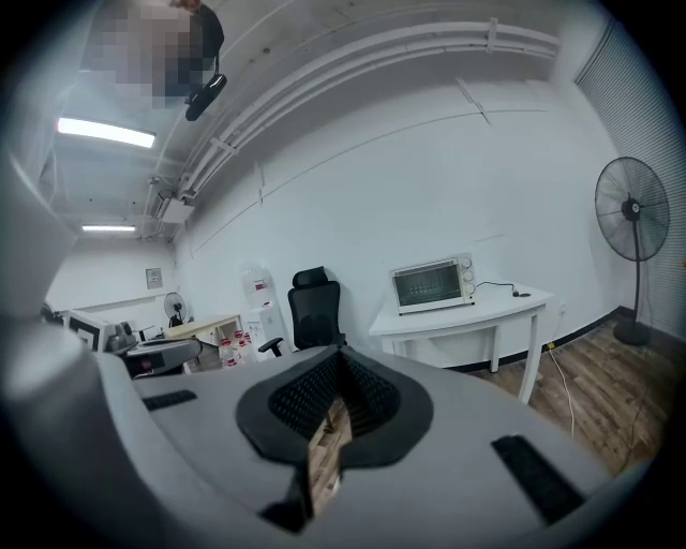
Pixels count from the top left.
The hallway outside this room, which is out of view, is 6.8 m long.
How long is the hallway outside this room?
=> The hallway is 6.8 m long.
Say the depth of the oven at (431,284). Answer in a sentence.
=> I'd say 0.72 metres.
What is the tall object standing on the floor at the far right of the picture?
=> It is a black pedestal fan.
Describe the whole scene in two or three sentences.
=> This is a wide, fisheye view of a white-walled room with a wood-look floor, ceiling lights and pipes running along the top of the wall. Along the wall are furniture and appliances, including a black office chair and a white table with a toaster oven on it. Grey and black equipment fills the foreground, and part of the top left is pixelated.
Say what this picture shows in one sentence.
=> It shows a fisheye view of a plain white room with some furniture and appliances along the wall, seen past grey and black equipment in the foreground.
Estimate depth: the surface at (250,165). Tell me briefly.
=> Depth: 1.80 metres.
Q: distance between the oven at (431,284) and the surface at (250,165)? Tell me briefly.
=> ~2.49 metres
